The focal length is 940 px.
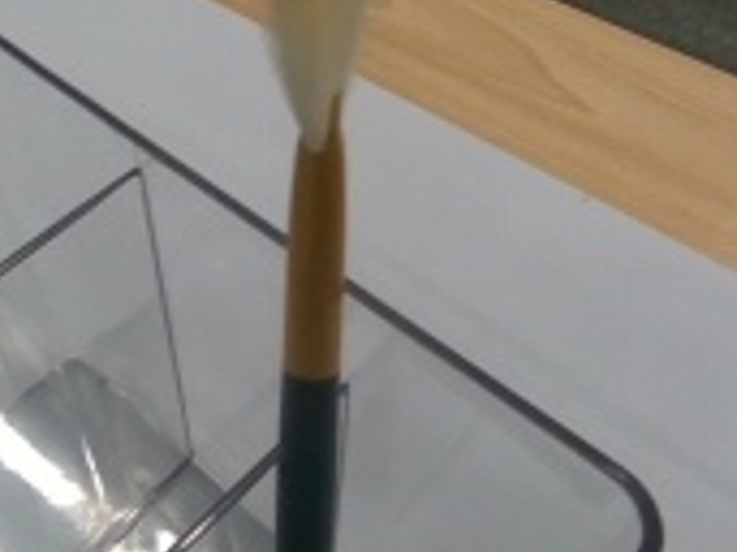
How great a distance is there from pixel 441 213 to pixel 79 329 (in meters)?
0.136

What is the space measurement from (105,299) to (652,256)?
0.526 feet

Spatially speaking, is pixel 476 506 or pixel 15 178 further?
pixel 15 178

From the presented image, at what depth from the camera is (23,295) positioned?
0.432 ft

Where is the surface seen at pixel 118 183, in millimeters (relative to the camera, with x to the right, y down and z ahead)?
(-37, -14, 135)

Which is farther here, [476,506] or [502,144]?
[502,144]

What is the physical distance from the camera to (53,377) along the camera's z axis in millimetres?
153

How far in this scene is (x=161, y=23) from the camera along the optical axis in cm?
31.3

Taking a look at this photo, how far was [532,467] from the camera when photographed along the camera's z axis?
11.5cm

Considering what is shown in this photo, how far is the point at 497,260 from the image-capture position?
0.839ft

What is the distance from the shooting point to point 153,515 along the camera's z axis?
7.98 inches

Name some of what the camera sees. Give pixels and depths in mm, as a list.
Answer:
- paintbrush [312, 282]: 109 mm

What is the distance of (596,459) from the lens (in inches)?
4.21

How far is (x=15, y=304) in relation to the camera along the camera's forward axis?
131mm

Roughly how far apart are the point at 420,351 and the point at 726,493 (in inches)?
5.15

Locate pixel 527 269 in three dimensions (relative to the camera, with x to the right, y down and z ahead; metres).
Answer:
(0.041, -0.002, 0.254)

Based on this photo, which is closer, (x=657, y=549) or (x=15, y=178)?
(x=657, y=549)
